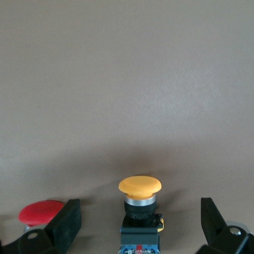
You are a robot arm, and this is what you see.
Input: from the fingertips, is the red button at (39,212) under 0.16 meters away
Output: Yes.
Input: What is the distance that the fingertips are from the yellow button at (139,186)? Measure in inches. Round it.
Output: About 1 inch.
